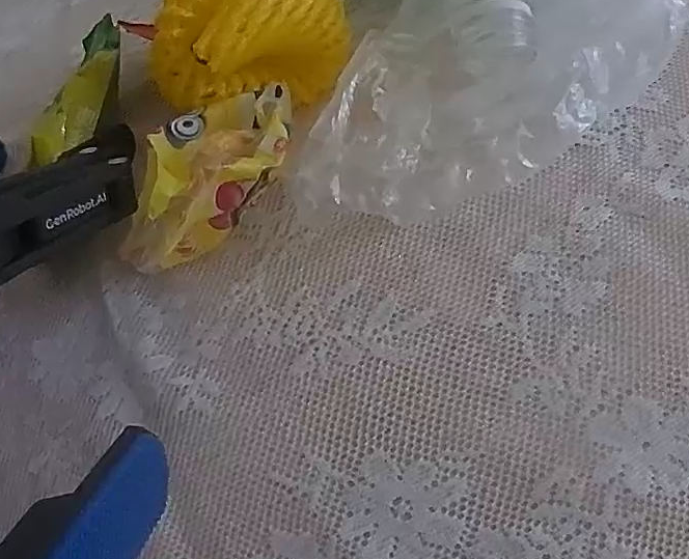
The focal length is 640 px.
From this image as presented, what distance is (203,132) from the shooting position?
0.22m

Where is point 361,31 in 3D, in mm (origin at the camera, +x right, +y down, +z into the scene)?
(6, -113, 278)

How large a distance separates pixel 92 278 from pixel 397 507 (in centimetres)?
15.4

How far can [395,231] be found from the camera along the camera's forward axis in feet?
0.74

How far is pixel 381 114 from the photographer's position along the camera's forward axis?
20.7cm

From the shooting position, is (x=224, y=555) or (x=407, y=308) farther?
(x=407, y=308)

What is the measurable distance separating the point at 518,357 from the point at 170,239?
12.3cm

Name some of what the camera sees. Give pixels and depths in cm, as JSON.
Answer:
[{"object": "wrapper", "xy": [80, 95], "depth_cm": 26.0}]

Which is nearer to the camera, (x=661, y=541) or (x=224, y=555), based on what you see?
(x=661, y=541)

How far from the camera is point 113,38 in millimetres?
270

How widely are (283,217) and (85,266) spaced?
9.0 cm

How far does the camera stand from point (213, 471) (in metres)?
0.20

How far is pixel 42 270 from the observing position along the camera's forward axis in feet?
0.86

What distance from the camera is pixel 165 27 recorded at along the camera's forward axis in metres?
0.23

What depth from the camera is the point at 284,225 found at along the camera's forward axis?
23.9 cm

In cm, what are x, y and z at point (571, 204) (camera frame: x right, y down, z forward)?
(7.8, -2.6, 21.1)

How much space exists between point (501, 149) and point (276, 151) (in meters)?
0.08

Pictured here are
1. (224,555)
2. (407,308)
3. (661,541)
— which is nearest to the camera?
(661,541)
